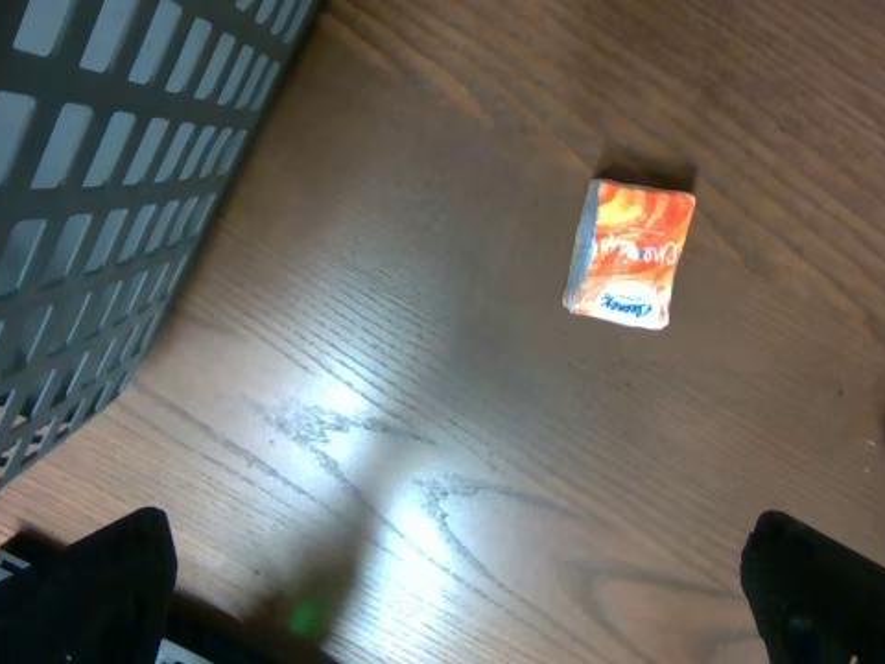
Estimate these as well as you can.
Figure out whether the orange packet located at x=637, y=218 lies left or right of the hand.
right
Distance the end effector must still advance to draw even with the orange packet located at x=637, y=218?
Something like 23.8 cm.
